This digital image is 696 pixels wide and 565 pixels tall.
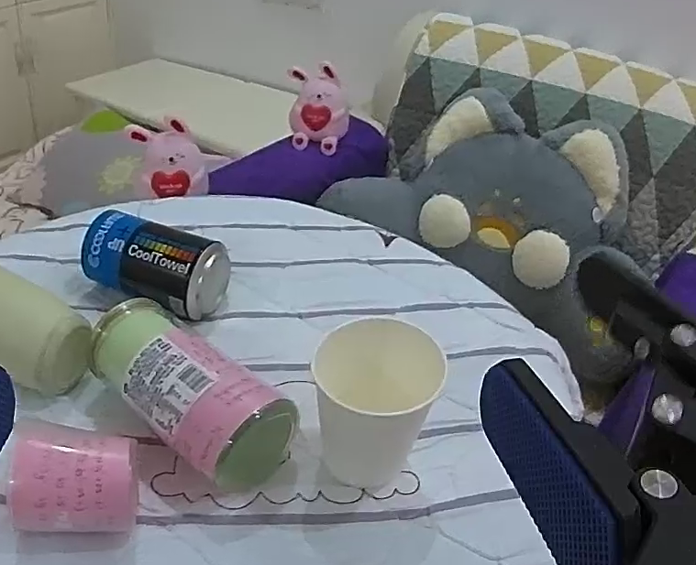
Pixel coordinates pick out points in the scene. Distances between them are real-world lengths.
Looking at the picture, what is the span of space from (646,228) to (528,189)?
0.767ft

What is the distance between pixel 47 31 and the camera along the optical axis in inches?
66.01

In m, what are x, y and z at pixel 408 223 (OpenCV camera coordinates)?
(0.102, -0.096, 0.946)

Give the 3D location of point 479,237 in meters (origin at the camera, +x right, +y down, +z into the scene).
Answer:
(0.213, -0.068, 0.898)

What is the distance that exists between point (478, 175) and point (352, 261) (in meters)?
0.480

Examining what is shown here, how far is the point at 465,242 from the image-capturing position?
0.908 m

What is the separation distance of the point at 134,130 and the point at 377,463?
0.622 meters

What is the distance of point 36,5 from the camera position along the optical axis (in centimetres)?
158.6

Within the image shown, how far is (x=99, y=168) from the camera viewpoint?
1197 mm

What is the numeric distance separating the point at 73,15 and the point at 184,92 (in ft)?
2.361

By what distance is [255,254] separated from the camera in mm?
503

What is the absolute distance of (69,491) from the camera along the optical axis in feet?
0.810

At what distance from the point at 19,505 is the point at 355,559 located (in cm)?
17.8

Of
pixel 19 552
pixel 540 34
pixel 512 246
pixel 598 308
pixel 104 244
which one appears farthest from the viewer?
pixel 540 34

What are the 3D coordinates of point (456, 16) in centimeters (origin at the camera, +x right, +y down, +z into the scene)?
(25.1, -55.7, 110.4)

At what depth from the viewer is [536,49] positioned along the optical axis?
3.233 ft

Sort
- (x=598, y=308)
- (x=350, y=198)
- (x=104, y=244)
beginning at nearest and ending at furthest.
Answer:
(x=598, y=308) → (x=104, y=244) → (x=350, y=198)

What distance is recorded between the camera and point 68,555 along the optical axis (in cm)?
25.8

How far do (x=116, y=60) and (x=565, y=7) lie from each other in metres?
1.688

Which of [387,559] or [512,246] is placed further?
[512,246]

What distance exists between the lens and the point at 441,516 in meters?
0.311

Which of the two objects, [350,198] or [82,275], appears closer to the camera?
[82,275]
